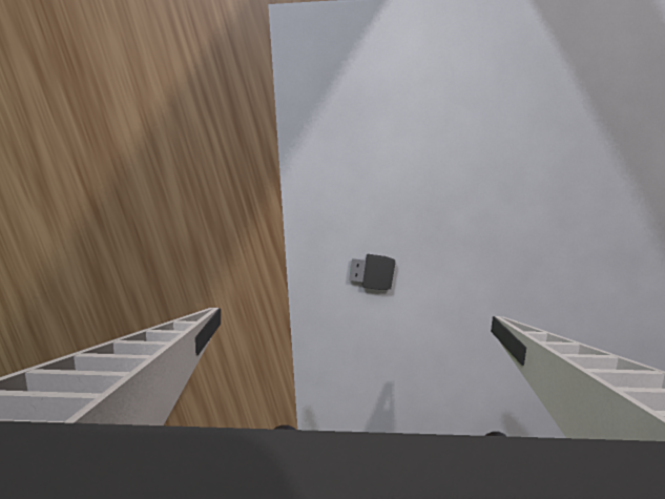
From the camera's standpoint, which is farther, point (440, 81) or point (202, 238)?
point (202, 238)

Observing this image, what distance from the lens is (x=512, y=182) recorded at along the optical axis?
0.243m

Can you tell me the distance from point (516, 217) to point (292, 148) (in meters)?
0.145

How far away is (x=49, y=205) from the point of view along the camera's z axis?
0.825ft

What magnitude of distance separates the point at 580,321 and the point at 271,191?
0.711 ft

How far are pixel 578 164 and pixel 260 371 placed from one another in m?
0.241

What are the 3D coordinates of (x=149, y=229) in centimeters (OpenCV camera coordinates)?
(-11.7, -1.3, 25.3)

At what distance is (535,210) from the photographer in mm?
246

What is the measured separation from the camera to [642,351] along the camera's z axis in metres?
0.262

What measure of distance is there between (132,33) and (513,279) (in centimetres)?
27.5

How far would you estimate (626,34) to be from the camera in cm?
22.7

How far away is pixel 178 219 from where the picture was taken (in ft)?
0.825

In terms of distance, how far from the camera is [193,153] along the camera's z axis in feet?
0.800

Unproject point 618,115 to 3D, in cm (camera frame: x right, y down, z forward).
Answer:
(16.9, -7.9, 23.5)

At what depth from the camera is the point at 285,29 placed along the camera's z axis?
9.03 inches

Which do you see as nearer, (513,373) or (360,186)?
(360,186)

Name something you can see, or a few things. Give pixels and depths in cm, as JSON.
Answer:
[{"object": "plug", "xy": [373, 271], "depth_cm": 24.7}]
